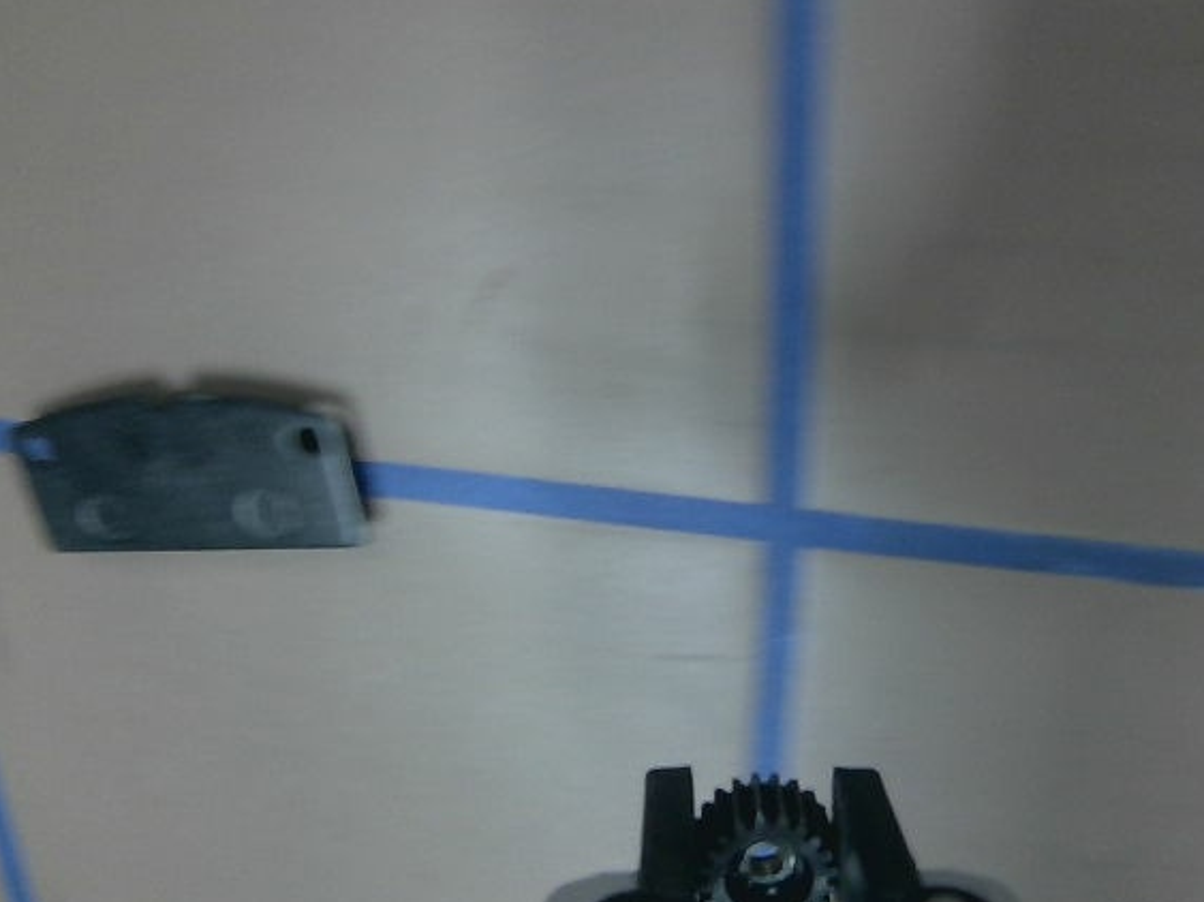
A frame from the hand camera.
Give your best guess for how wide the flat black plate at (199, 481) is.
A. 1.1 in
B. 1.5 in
B.
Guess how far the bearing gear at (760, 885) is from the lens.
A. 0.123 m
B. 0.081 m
A.
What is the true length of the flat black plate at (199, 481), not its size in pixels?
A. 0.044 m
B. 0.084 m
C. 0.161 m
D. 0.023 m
B.
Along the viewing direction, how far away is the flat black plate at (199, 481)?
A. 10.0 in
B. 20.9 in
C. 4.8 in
A.
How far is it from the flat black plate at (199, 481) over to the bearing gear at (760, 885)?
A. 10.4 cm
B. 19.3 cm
B.
